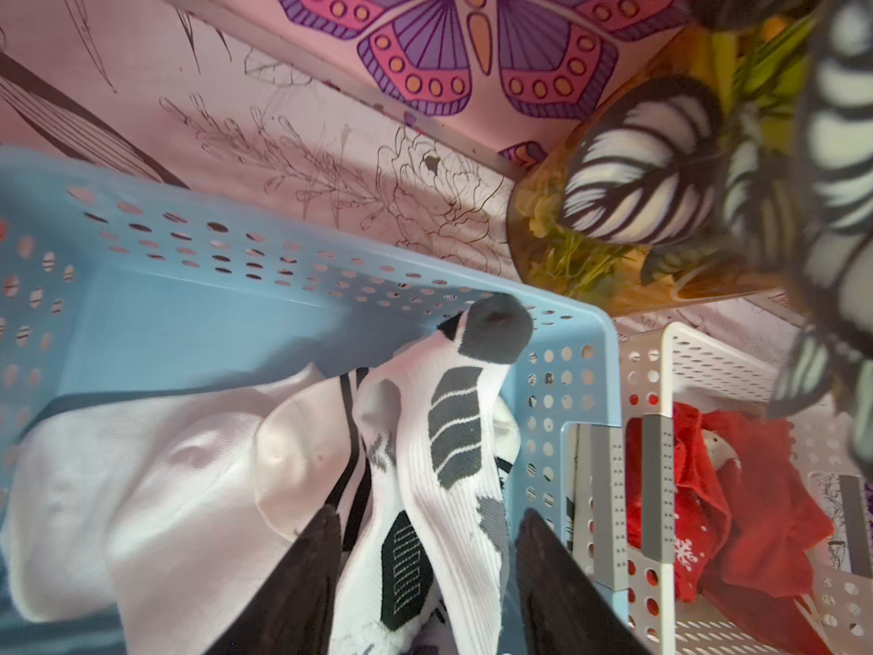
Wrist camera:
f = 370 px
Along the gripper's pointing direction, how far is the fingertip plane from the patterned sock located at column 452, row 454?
6.9 cm.
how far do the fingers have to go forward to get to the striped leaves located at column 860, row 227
2.2 cm.
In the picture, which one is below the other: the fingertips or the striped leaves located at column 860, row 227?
The fingertips.
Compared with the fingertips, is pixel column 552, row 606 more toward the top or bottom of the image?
Bottom.
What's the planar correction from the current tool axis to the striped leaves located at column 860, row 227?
Right 9.9 cm and up 6.8 cm.
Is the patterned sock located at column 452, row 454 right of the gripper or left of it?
Right.
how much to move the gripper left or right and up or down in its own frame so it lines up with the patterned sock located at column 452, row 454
Right 1.0 cm and down 4.5 cm.
